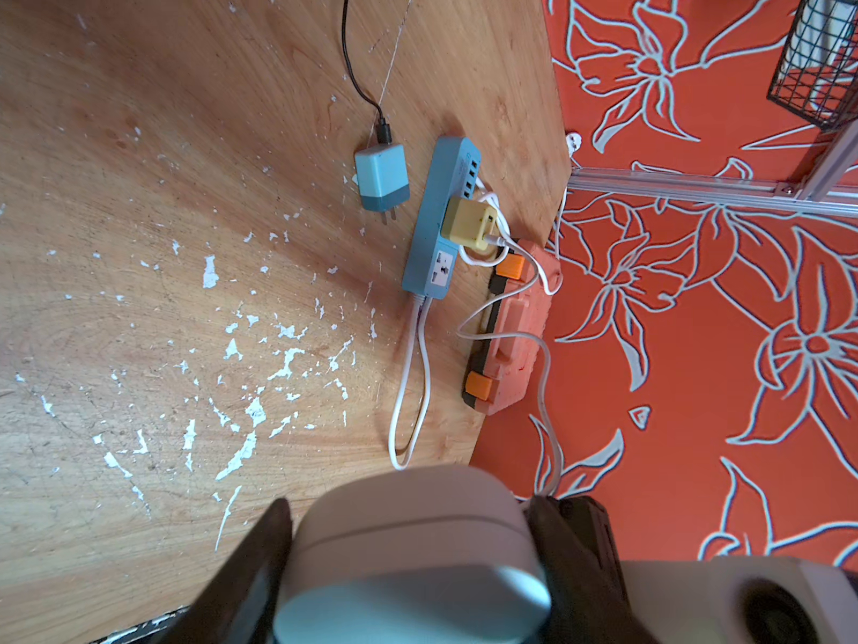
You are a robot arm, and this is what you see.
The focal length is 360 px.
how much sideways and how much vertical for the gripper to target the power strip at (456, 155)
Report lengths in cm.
5.1 centimetres right, 5.5 centimetres up.
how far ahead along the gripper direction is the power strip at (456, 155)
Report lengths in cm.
33.3 centimetres.
